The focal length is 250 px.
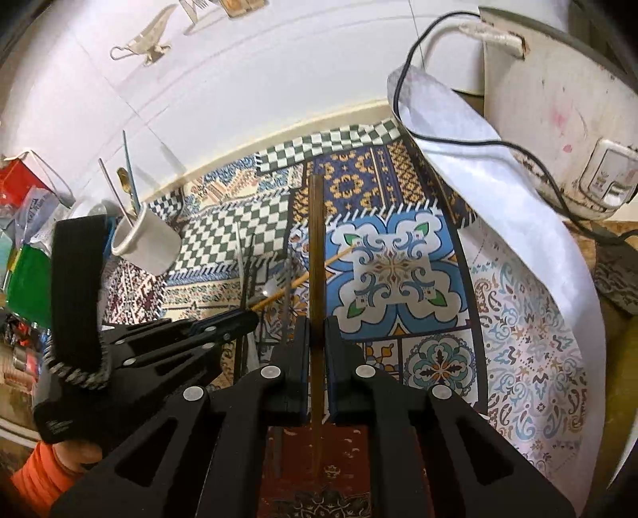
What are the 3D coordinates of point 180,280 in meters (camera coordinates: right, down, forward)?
(-0.194, 0.025, 0.325)

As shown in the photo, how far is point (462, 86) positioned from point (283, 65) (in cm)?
27.0

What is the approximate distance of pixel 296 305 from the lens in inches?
9.55

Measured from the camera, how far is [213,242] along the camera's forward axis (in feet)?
1.093

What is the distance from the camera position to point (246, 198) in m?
0.356

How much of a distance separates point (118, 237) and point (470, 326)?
478mm

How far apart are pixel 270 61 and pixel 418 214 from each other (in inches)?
10.98

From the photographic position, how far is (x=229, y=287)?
28.4 cm

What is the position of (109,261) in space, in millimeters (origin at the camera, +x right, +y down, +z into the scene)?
(-457, -4, 415)

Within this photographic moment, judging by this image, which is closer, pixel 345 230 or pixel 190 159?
pixel 345 230

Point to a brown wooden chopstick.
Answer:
(317, 247)

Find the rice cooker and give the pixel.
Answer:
(558, 120)

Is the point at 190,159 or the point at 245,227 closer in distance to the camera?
the point at 245,227

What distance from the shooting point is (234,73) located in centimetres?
25.8

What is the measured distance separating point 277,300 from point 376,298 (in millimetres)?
101

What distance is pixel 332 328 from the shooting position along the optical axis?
10.6 cm

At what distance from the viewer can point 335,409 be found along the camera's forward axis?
6.7cm

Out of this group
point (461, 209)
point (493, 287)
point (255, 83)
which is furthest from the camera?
point (255, 83)

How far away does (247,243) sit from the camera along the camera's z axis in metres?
0.307
